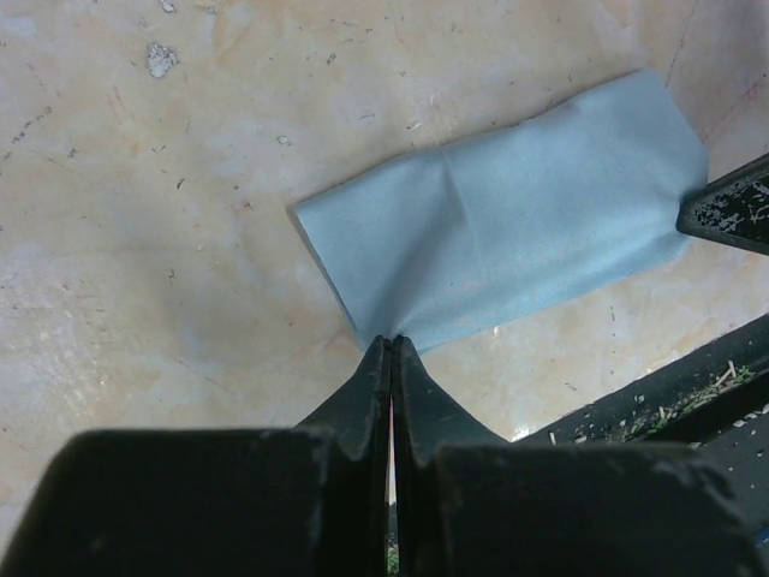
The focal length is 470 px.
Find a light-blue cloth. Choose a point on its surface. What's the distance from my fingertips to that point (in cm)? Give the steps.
Where the fingertips would meet: at (393, 349), depth ≈ 14.9 cm
Light-blue cloth: at (469, 235), depth ≈ 14.9 cm
Forward = object depth - fingertip depth = 14.9 - 14.9 = 0.0 cm
Right of the fingertips ≈ 2.4 cm
Down from the fingertips ≈ -3.6 cm
Distance = √(forward² + right² + down²) = √(0.0² + 2.4² + (-3.6)²) = 4.3 cm
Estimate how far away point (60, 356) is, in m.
0.138
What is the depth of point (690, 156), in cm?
16.1
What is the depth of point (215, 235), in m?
0.143
